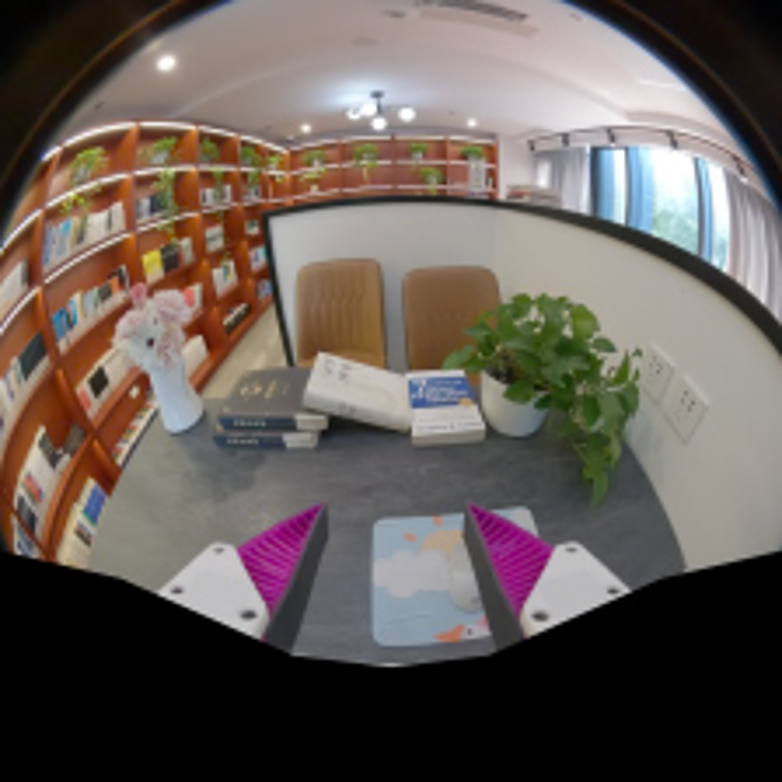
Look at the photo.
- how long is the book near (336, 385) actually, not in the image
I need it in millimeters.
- ~193 millimeters.
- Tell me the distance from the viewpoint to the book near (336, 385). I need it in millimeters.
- ~584 millimeters.
